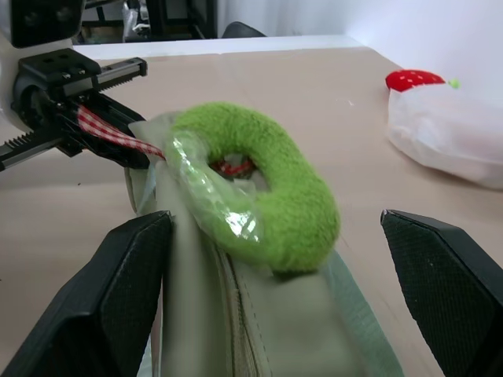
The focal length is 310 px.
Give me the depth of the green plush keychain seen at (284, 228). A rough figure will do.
4 inches
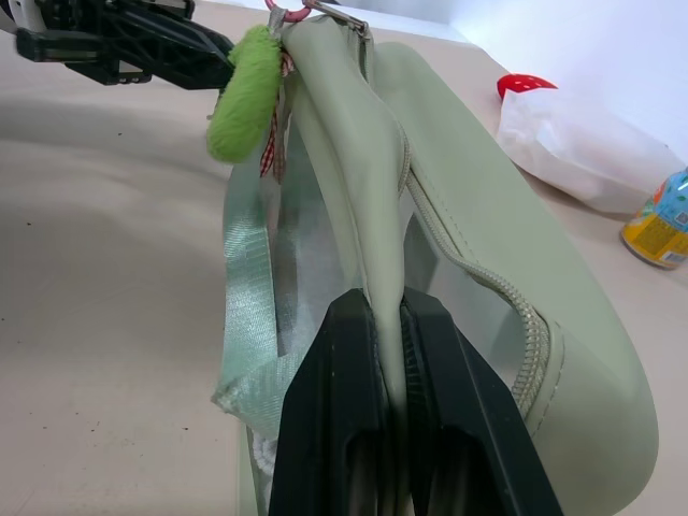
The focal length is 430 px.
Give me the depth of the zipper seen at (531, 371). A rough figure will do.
3 inches
